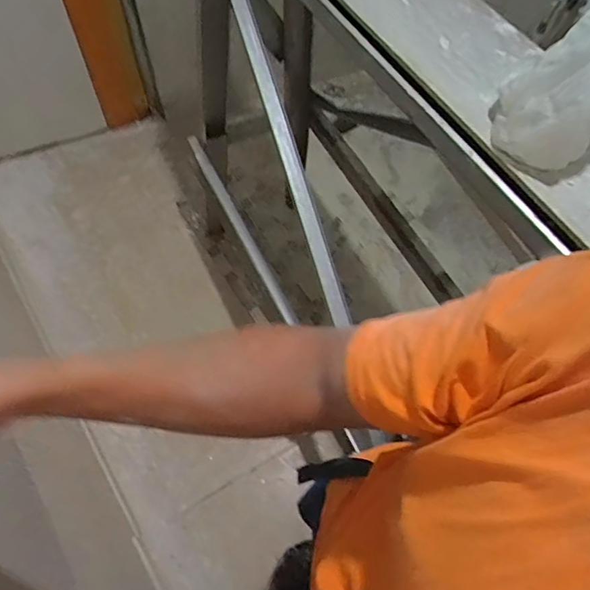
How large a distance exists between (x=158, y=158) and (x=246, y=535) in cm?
142.2

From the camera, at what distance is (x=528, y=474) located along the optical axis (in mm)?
253

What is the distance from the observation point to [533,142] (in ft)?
1.818

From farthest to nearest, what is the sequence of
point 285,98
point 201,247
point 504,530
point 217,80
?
point 201,247, point 285,98, point 217,80, point 504,530

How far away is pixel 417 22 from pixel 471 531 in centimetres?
68.6

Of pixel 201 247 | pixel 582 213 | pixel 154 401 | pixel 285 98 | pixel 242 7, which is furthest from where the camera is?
pixel 201 247

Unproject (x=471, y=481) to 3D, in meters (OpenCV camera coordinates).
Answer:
(0.099, 0.105, 0.282)

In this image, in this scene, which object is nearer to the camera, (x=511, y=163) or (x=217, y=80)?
(x=511, y=163)

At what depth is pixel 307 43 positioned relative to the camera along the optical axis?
1329 millimetres

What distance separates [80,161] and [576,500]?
2.090m

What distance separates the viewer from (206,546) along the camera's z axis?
1.357 meters

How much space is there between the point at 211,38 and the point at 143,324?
897 millimetres

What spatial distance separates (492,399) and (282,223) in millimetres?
1693

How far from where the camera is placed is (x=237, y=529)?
1.388m

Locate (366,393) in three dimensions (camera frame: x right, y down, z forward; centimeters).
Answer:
(5.0, 6.9, 35.2)

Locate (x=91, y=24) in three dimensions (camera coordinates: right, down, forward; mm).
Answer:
(-669, -890, 1693)

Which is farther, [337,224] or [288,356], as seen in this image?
[337,224]

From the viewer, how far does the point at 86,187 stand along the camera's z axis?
1.989 metres

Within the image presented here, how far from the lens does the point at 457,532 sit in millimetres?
281

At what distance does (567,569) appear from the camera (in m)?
0.230

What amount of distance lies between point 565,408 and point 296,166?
78.1cm

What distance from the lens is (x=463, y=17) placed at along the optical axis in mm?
762

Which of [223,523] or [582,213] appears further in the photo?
[223,523]
